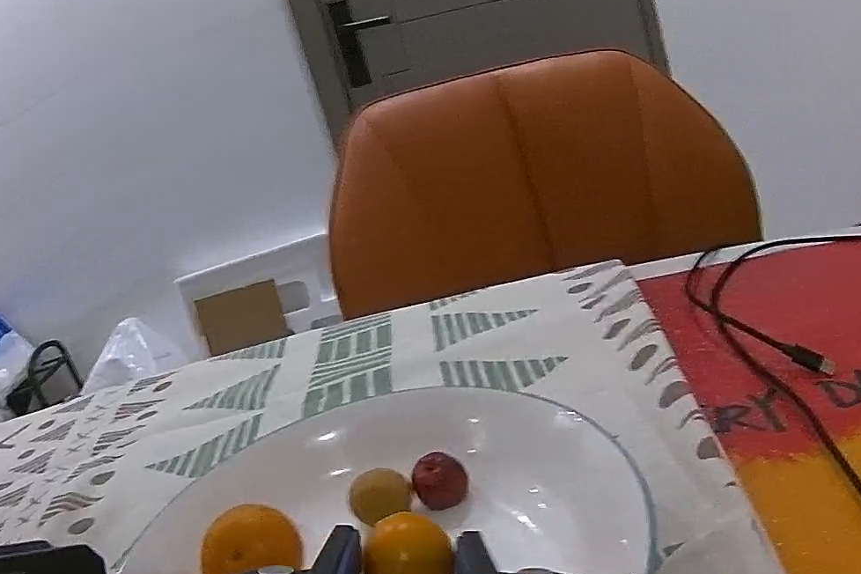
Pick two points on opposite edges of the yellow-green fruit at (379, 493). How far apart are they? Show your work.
Physical span ≈ 2.8 cm
Edges: (349, 506), (408, 481)
Span in the image = √((408 - 349)² + (506 - 481)²) = 64 px
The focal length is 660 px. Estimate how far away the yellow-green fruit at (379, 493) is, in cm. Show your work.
Depth = focal length × physical span / span in the image = 660 × 2.8 / 64 = 28.9 cm
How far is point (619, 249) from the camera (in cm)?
72.3
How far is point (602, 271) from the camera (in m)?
0.472
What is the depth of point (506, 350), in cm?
40.2
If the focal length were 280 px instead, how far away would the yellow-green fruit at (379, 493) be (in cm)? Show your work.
Depth = focal length × physical span / span in the image = 280 × 2.8 / 64 = 12.2 cm
